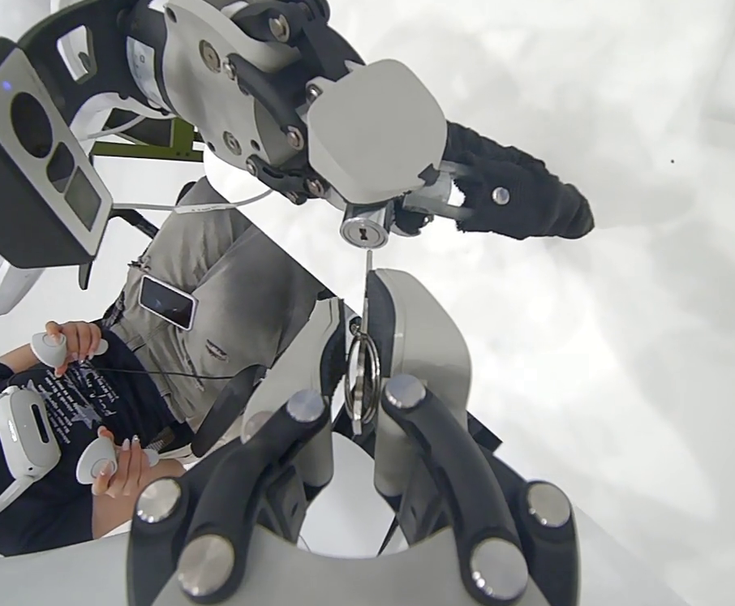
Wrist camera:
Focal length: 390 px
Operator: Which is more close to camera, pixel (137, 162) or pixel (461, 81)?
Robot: Pixel (461, 81) is nearer the lens.
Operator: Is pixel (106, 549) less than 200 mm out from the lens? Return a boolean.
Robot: False
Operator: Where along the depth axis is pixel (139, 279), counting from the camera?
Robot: Estimated at 836 mm.
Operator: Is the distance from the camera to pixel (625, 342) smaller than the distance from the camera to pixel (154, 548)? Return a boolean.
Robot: False
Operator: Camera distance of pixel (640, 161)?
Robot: The depth is 311 mm.
